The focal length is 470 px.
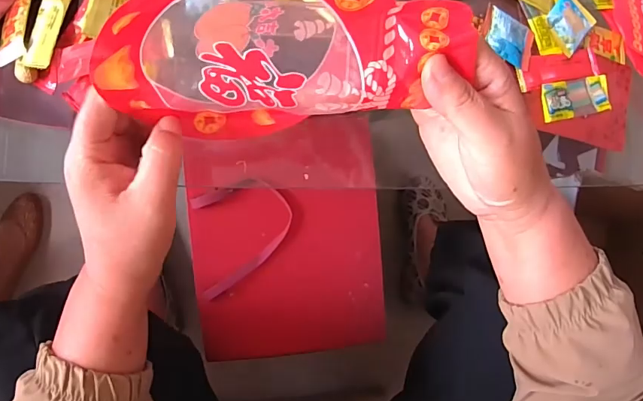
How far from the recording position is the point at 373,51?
0.211 metres

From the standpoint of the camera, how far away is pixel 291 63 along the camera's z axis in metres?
0.306

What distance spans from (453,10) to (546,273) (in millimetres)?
170

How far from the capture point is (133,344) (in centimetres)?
28.0

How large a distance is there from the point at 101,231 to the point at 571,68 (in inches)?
17.60

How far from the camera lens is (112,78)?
0.205 m

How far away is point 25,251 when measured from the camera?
73.3 cm

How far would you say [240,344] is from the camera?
57.4 centimetres

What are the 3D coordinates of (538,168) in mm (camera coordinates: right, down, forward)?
(123, -16, 243)

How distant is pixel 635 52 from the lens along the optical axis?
0.428 m

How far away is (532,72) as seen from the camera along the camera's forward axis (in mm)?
404

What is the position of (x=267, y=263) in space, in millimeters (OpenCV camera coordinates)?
(-67, 79, 573)

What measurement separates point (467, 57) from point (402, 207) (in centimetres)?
66.6

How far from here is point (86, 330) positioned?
0.262 m

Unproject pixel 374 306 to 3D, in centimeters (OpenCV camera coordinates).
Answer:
(7.0, 13.8, 59.2)
